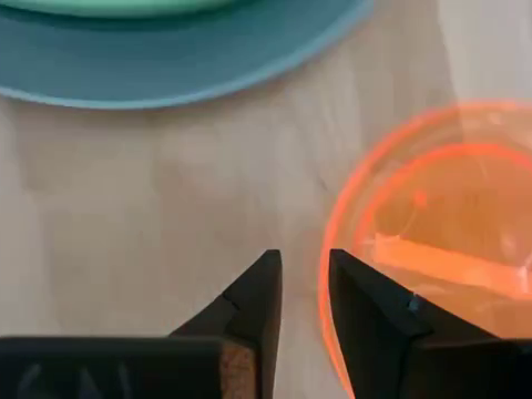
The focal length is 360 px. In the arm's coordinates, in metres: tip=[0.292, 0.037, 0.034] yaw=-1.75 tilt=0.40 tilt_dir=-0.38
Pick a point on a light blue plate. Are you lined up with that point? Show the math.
Light blue plate: at (135, 69)
Going straight down, the gripper lands at: (284, 248)
Error right in the image ≈ -0.057 m
Error up in the image ≈ 0.067 m
Image right, in the arm's axes = (cos(yaw), sin(yaw)) = (cos(-1.75), sin(-1.75)) = (-0.178, -0.984)
Image up, in the arm's axes = (-sin(yaw), cos(yaw)) = (0.984, -0.178)
Move = error right × image right + error up × image up = -0.057 × (-0.178, -0.984) + 0.067 × (0.984, -0.178) = (0.076, 0.044) m
Goal = tip + move = (0.292, 0.037) + (0.076, 0.044) = (0.368, 0.081) m
Length of the move = √(0.076² + 0.044²) = 0.088 m
Lined up (within 0.02 m)? 0.088 ≥ 0.02, so no
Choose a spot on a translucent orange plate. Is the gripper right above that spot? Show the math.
Translucent orange plate: at (467, 244)
Going straight down, the gripper lands at: (284, 248)
Error right in the image ≈ 0.083 m
Error up in the image ≈ 0.001 m
Image right, in the arm's axes = (cos(yaw), sin(yaw)) = (cos(-1.75), sin(-1.75)) = (-0.178, -0.984)
Image up, in the arm's axes = (-sin(yaw), cos(yaw)) = (0.984, -0.178)
Move = error right × image right + error up × image up = 0.083 × (-0.178, -0.984) + 0.001 × (0.984, -0.178) = (-0.014, -0.082) m
Goal = tip + move = (0.292, 0.037) + (-0.014, -0.082) = (0.278, -0.045) m
Length of the move = √((-0.014)² + (-0.082)²) = 0.083 m
Lined up (within 0.02 m)? 0.083 ≥ 0.02, so no
